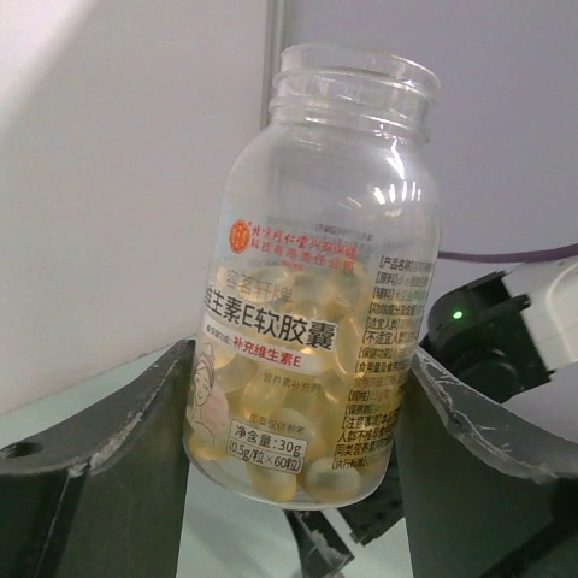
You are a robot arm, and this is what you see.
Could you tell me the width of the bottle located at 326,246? about 0.045 meters
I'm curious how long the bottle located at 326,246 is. about 0.090 meters
